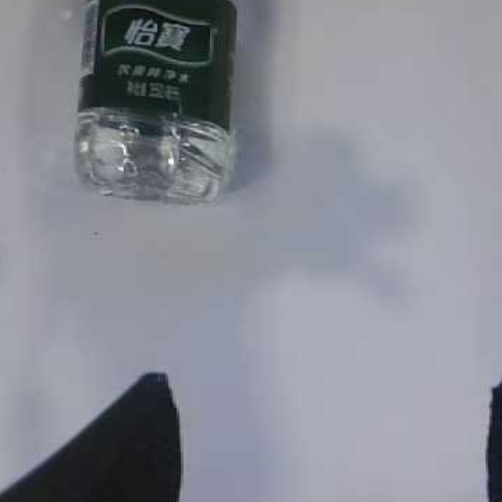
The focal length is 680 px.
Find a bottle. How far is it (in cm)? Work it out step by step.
Position in the image: (155, 141)
Endpoints: (83, 69), (233, 72)
Size in the image = sqrt((233 - 83)^2 + (72 - 69)^2) = 150 px
Real size: about 5.9 cm
Depth = focal length * real size / size in the image = 680 * 5.9 / 150 = 26.7 cm
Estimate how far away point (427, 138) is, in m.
0.32
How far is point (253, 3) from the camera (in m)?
0.33
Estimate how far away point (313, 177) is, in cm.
31.9
